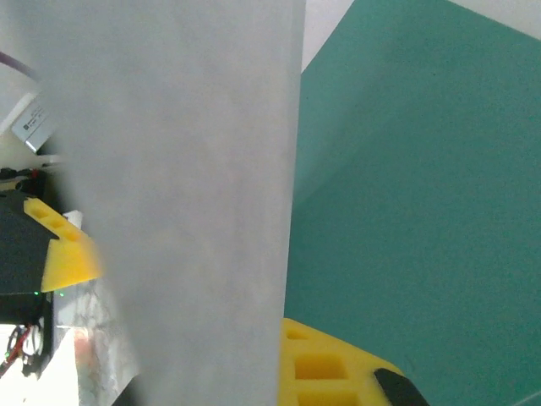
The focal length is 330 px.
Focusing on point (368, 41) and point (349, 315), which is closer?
point (349, 315)

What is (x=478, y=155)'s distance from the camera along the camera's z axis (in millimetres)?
157

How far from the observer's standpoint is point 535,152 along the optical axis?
0.467 feet

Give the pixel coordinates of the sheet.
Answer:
[187, 194]

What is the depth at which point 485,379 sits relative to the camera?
13.1 centimetres

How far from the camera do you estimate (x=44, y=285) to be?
0.649ft

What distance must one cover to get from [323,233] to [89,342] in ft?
1.044

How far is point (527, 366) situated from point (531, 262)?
0.039m

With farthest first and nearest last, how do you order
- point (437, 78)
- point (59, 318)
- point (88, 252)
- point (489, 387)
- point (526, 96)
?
point (59, 318), point (88, 252), point (437, 78), point (526, 96), point (489, 387)

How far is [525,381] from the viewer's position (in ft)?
0.404

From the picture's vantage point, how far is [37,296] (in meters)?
0.480

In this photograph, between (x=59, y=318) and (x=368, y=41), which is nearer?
(x=368, y=41)

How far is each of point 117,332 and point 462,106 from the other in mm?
352

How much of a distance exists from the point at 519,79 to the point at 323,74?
0.408 ft

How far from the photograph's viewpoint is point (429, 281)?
0.509 feet

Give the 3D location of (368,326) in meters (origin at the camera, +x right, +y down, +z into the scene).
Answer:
(0.050, 0.061, 0.168)

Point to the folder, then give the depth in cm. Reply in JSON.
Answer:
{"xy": [423, 170], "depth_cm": 17.3}

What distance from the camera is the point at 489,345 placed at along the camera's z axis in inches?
5.24

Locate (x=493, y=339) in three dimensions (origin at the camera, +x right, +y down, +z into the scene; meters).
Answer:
(0.090, 0.054, 0.133)
